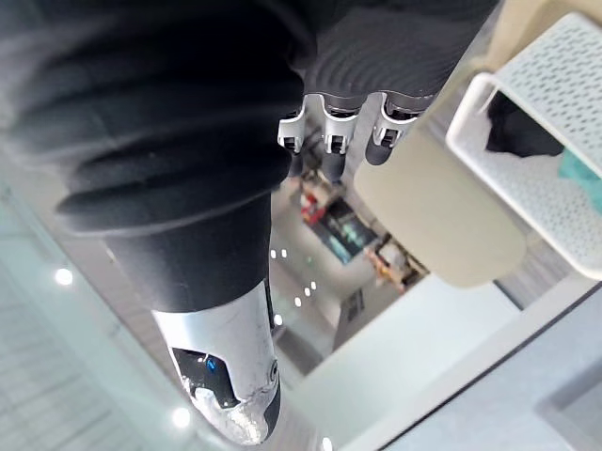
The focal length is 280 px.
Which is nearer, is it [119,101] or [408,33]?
[119,101]

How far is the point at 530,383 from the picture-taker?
54.6cm

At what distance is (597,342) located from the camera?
501mm

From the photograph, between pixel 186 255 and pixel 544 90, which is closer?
pixel 186 255

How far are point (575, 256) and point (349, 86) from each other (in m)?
0.631

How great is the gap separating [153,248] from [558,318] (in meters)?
0.767

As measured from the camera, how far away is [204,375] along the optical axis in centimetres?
9.8

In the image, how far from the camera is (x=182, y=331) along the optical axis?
85 millimetres

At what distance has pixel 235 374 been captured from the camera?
100 millimetres

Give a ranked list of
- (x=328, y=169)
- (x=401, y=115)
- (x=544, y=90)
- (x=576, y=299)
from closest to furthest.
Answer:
1. (x=401, y=115)
2. (x=328, y=169)
3. (x=544, y=90)
4. (x=576, y=299)

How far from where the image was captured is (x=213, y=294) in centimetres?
7.5

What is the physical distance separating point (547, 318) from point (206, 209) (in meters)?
0.750

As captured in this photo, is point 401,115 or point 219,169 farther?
point 401,115

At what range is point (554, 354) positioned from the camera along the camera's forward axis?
0.558 meters

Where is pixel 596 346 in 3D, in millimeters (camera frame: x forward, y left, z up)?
(497, -543, -200)

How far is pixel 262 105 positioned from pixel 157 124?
0.022m

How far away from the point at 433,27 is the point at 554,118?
1.445 feet

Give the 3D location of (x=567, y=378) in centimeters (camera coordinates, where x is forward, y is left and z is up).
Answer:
(49.2, -48.2, -25.3)

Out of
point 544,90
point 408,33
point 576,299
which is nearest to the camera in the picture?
point 408,33

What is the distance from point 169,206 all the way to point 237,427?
96mm

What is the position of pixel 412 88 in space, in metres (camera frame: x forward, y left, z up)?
(0.097, -0.040, 0.050)

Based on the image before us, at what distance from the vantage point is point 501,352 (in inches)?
23.26

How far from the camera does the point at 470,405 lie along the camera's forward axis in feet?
2.004
